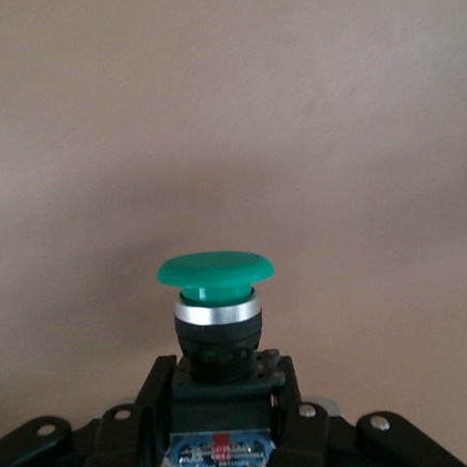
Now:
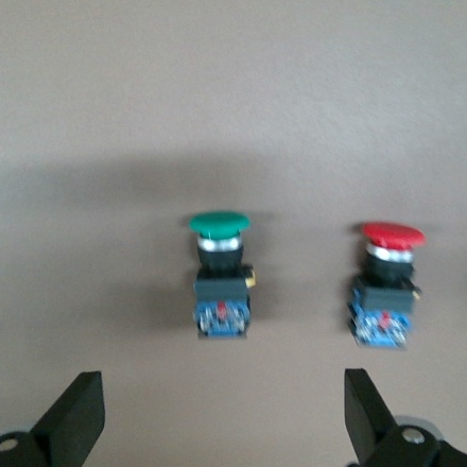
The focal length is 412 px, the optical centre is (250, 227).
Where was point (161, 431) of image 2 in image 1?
[366, 315]
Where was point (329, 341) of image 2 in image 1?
out of view
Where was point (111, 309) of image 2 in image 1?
[305, 207]
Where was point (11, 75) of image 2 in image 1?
[180, 1]
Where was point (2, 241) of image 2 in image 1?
[195, 164]
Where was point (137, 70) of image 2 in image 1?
out of view
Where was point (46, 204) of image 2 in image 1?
[230, 119]
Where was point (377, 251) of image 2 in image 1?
out of view
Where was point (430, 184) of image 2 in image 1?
out of view
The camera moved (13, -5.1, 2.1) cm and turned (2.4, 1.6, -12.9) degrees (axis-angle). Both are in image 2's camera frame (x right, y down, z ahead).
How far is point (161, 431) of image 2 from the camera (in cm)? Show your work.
In image 1: (366, 315)
Lens distortion: small
Without the rotation = (366, 315) rotated by (-2.4, -1.6, 12.9) degrees = (330, 355)
Disparity in x = 330 − 161 = 169 px
Pixels from centre = 330 − 250 = 80 px
Depth = (focal length × move right − pixels from centre × move ahead) ÷ disparity = (412 × 13 − 80 × 2.1) ÷ 169 = (5356 − 168) ÷ 169 = 5188 ÷ 169 = 30.7 cm
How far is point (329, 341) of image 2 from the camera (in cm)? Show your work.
In image 1: out of view, so can't triangulate
Depth by eye ≈ 29.2 cm
